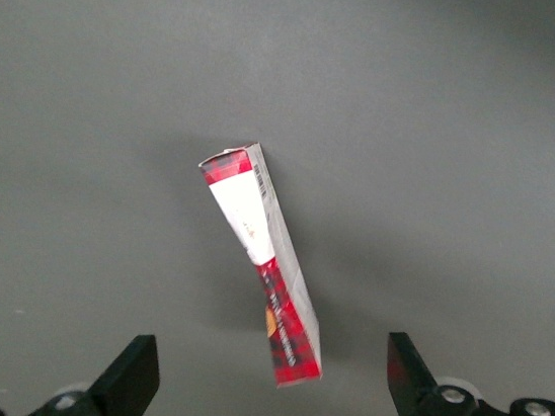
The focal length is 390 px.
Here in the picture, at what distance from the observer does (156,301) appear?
45.6cm

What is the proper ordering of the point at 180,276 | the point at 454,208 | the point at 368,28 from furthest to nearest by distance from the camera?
1. the point at 180,276
2. the point at 454,208
3. the point at 368,28

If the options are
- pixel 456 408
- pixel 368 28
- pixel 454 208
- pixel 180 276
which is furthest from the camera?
pixel 180 276

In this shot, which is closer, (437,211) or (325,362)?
(437,211)

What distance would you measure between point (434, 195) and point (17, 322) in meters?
0.50

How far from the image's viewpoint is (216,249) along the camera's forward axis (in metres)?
0.44

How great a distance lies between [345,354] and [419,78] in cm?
31.1

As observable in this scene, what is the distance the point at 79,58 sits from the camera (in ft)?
1.35

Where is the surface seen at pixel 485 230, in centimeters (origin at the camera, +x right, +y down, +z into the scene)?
(22.1, 2.4, 40.3)

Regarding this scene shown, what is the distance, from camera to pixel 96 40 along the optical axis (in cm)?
40.5

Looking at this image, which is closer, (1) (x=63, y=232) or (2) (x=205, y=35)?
(2) (x=205, y=35)

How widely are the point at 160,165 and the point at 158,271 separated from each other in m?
0.12

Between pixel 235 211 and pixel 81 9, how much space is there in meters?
0.27

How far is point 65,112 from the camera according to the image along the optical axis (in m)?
0.42

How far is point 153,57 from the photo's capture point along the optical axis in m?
0.40

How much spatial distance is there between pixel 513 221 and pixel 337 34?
26.4 cm

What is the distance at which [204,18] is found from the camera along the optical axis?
39.1cm

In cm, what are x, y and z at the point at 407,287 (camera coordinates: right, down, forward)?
(14.3, 8.8, 42.4)

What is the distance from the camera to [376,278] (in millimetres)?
426

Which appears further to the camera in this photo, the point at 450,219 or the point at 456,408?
the point at 450,219

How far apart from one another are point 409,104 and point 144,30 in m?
0.28

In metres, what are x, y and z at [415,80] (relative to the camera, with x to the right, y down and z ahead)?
(0.137, -0.126, 0.382)

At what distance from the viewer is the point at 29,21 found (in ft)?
1.34
